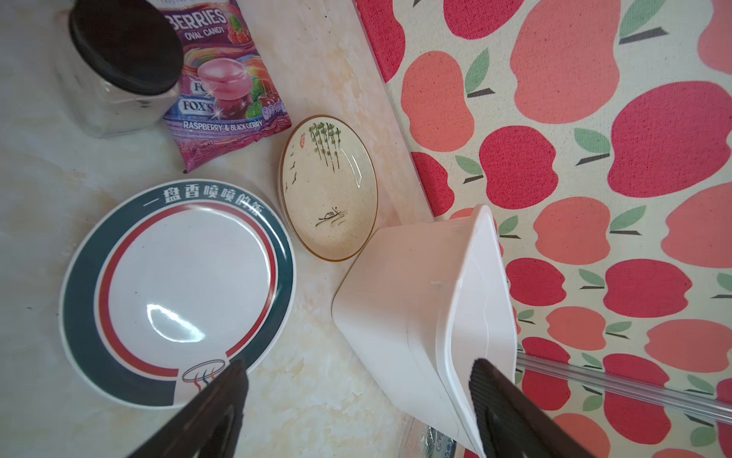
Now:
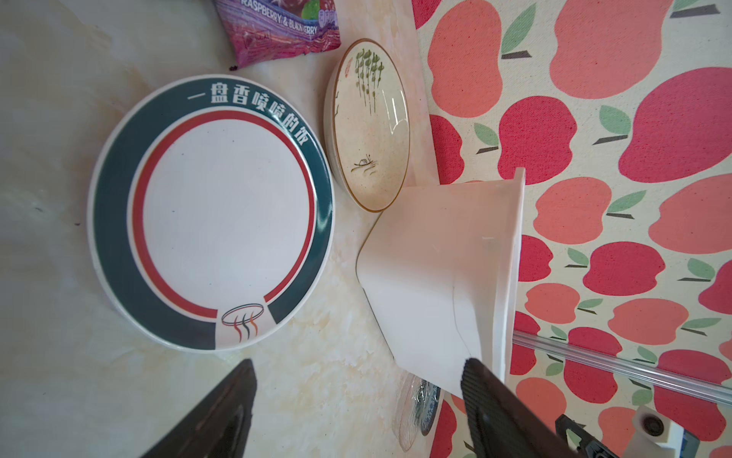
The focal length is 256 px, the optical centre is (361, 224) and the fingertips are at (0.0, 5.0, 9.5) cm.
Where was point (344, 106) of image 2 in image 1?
[302, 172]
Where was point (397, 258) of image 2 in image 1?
[363, 303]
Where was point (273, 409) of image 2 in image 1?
[245, 454]
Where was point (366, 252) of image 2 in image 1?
[340, 296]
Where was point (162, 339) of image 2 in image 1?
[122, 400]
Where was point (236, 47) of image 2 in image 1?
[185, 157]
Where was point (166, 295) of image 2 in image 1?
[128, 361]
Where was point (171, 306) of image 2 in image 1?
[133, 370]
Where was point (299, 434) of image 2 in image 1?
out of view
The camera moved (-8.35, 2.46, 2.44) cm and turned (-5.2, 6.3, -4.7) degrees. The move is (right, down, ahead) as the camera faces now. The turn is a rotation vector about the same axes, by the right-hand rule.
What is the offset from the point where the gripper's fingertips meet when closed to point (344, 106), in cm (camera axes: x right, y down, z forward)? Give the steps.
Same point in image 1: (302, 172)
Lens distortion: small
Without the rotation = (302, 172) rotated by (5.2, -6.3, 4.7) degrees = (275, 139)
Parallax in x = 275 - 344 = -69 px
Pixels from centre = 275 - 361 = -86 px
Depth = (focal length × move right - pixels from centre × move ahead) / parallax = (256 × (-8.35) - (-86) × 2.44) / (-69) = (-2137.6 - (-209.84)) / (-69) = -1927.76 / (-69) = 27.9 cm
Right of the camera ≈ -1.8 cm
Down from the camera ≈ -12.1 cm
From the fingertips = (right, down, depth) - fingertips = (-1.8, -12.1, 27.9) - (0.0, 5.0, 9.5) = (-1.8, -17.1, 18.4) cm
Between the fingers? no
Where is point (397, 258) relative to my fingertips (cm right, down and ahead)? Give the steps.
Same point in image 1: (363, 303)
Lens distortion: small
Without the rotation = (363, 303) rotated by (5.2, -6.3, 4.7) degrees = (330, 277)
Parallax in x = 330 - 397 = -67 px
Pixels from centre = 330 - 361 = -31 px
Depth = (focal length × move right - pixels from centre × move ahead) / parallax = (256 × (-8.35) - (-31) × 2.44) / (-67) = (-2137.6 - (-75.64)) / (-67) = -2061.96 / (-67) = 30.8 cm
Right of the camera ≈ 4.3 cm
Down from the camera ≈ 3.8 cm
From the fingertips = (right, down, depth) - fingertips = (4.3, 3.8, 30.8) - (0.0, 5.0, 9.5) = (4.3, -1.2, 21.3) cm
Between the fingers? no
